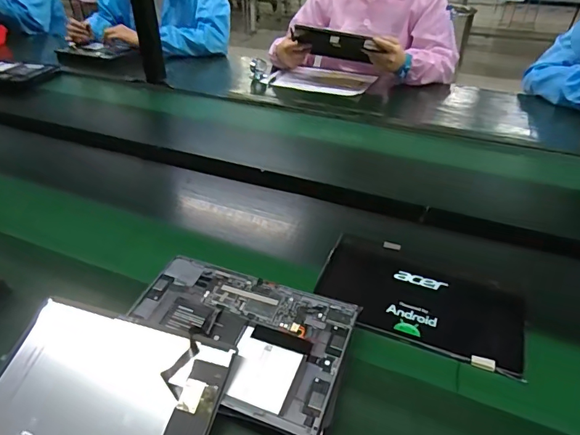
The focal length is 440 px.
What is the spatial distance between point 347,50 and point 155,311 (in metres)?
0.910

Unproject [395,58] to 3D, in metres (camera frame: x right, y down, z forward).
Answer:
(0.269, -0.406, 1.147)

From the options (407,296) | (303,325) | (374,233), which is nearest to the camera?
(303,325)

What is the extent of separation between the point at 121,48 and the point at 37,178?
1.650ft

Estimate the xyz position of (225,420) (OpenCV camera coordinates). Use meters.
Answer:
(-0.064, 0.199, 0.433)

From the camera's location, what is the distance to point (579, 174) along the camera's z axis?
124.5cm

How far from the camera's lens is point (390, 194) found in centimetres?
147.5

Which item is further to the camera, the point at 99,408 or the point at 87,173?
the point at 87,173

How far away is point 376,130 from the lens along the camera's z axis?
4.501ft

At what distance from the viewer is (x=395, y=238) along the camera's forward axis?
0.691 m

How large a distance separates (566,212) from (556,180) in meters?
0.192

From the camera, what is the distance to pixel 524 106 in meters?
1.252

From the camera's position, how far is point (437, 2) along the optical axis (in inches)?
49.90

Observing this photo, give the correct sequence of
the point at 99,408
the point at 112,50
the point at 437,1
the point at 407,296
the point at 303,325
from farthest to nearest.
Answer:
the point at 112,50, the point at 437,1, the point at 407,296, the point at 303,325, the point at 99,408

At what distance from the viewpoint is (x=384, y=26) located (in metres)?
1.330

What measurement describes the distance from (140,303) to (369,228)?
373 millimetres

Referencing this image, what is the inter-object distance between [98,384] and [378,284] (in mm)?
359

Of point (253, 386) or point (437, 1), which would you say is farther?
point (437, 1)

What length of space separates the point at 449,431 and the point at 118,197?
3.867 ft

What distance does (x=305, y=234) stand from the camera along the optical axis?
712mm

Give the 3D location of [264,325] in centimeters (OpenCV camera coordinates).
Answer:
(-3.0, 12.5, 51.1)

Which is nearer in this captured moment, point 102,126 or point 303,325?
point 303,325

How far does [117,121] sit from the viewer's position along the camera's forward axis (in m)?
1.293
